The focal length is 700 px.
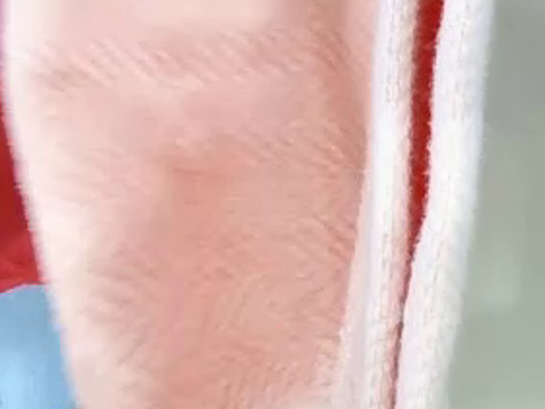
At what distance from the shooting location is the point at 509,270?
480mm

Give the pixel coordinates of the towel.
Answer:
[237,140]

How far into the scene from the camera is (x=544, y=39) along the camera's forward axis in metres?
0.457

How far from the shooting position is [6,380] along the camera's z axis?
78.56 inches

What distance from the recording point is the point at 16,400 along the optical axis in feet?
6.516

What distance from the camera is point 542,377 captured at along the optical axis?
474mm

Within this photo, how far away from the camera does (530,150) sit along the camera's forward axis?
468 mm
